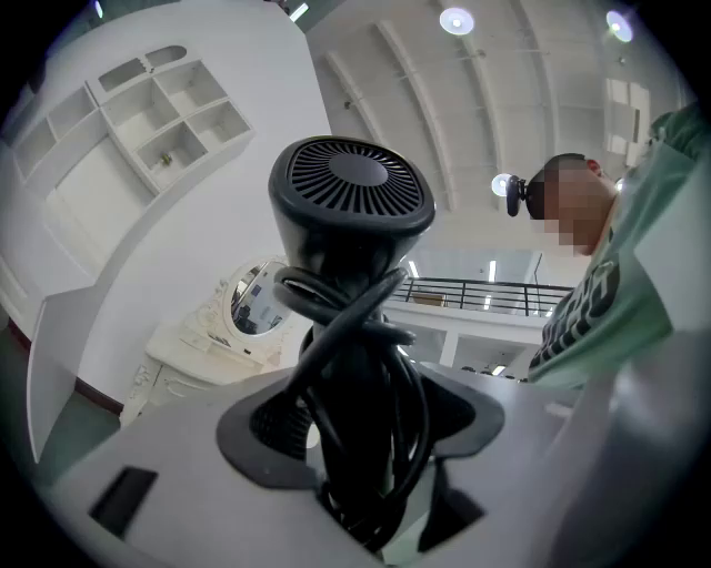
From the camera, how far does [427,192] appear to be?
0.264 ft

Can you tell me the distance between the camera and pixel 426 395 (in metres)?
0.08

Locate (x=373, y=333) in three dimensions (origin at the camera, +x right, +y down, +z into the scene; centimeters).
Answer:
(0.7, 2.4, 8.1)

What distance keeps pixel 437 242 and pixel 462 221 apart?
113.0cm

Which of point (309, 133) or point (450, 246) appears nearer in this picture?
point (309, 133)

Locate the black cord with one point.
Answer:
(331,353)

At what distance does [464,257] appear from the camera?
17.834 feet

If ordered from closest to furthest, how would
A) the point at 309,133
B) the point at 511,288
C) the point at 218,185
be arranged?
the point at 218,185, the point at 309,133, the point at 511,288

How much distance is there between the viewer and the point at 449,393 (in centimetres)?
6.9

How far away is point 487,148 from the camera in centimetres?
315.4

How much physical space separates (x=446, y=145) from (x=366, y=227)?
19.424 feet

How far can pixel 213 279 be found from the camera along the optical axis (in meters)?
0.84

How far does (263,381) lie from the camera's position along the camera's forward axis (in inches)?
2.98

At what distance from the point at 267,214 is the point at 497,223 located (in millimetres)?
6182

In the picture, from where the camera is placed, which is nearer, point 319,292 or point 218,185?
point 319,292

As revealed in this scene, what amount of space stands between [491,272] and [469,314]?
366.6 cm

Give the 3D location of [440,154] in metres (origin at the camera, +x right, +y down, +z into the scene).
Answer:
(2.363, -3.800, 3.899)

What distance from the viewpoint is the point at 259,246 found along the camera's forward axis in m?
1.06
